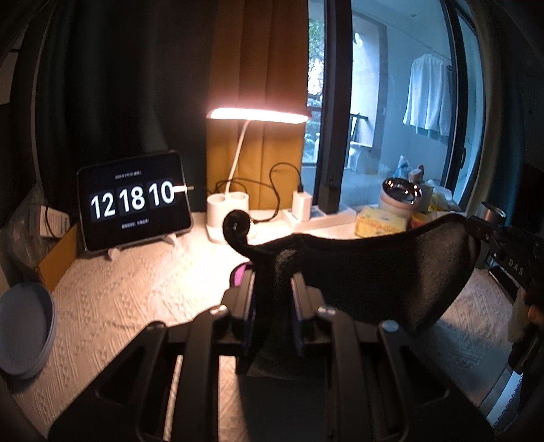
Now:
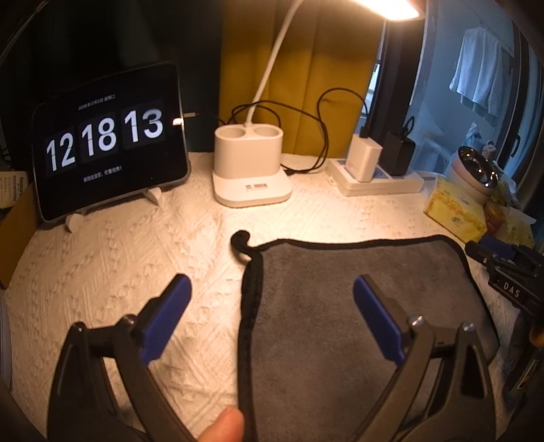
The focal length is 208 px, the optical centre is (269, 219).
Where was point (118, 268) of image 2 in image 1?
[154, 277]
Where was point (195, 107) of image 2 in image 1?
[193, 182]
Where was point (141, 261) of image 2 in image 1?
[170, 273]
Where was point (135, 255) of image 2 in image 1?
[165, 270]
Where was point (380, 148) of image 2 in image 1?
[310, 197]
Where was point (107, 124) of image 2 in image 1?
[137, 191]
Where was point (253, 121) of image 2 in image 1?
[230, 190]
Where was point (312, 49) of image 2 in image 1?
[262, 139]
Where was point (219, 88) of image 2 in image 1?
[207, 168]
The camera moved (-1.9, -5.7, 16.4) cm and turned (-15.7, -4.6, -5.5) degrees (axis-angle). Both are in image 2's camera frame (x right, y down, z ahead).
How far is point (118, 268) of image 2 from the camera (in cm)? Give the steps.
Same point in image 1: (154, 277)
Lens distortion: too large to triangulate
Depth by eye ≈ 16.5 cm
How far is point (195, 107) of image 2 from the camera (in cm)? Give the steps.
Same point in image 1: (193, 182)
Lens distortion: too large to triangulate
Depth by eye ≈ 27.6 cm
